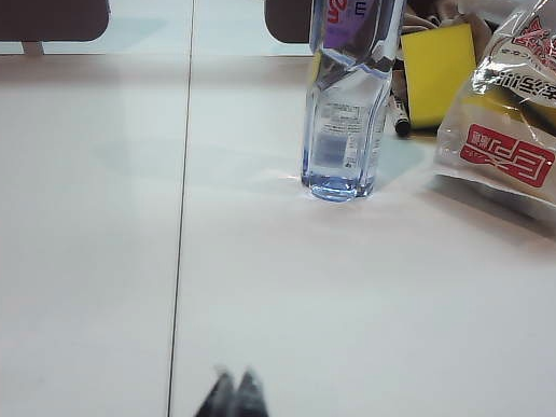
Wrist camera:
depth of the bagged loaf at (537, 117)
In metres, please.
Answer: About 0.350 m
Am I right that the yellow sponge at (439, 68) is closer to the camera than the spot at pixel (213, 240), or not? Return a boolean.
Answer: False
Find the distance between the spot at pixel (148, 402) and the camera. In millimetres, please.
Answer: About 242 mm
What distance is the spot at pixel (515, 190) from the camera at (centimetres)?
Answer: About 35.7 cm
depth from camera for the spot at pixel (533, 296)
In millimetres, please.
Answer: About 309 mm
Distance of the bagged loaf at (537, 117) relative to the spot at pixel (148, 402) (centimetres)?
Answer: About 31.4 cm
